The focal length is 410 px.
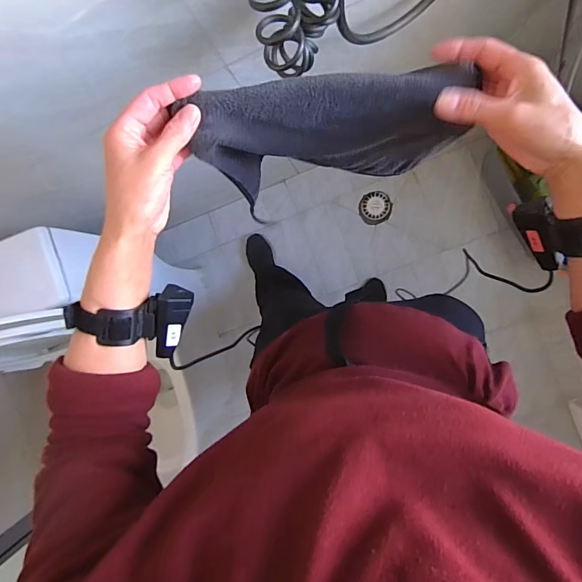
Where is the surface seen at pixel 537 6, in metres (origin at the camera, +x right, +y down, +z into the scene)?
(0.449, -0.518, 0.754)

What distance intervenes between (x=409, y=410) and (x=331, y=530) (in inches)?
4.25

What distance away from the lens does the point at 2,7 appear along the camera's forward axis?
412 millimetres

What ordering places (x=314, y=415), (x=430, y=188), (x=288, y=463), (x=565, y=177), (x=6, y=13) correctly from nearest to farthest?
(x=288, y=463), (x=314, y=415), (x=565, y=177), (x=6, y=13), (x=430, y=188)

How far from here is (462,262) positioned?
1260 mm

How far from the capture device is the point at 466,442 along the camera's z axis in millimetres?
245

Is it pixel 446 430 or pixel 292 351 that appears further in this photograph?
pixel 292 351

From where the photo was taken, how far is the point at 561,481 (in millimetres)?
218

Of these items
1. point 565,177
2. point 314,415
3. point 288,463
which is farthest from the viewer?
point 565,177

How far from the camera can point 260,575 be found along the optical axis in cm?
19.9

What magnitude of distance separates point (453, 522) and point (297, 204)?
1244 mm

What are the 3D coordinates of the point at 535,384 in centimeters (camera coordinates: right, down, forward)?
(69.6, 26.8, 117.9)

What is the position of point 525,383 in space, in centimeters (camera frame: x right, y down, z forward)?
(68.0, 26.9, 120.1)

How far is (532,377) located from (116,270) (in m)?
1.207

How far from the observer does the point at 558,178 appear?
35.5cm

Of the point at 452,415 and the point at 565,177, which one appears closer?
the point at 452,415

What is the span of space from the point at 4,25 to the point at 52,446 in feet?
1.419

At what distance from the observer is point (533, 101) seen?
1.106 ft

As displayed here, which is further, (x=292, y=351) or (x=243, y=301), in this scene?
(x=243, y=301)

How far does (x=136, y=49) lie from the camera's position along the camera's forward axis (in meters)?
0.529

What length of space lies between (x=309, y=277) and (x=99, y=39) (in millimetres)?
967

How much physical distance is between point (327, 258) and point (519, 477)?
115.7cm

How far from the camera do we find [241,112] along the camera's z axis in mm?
381
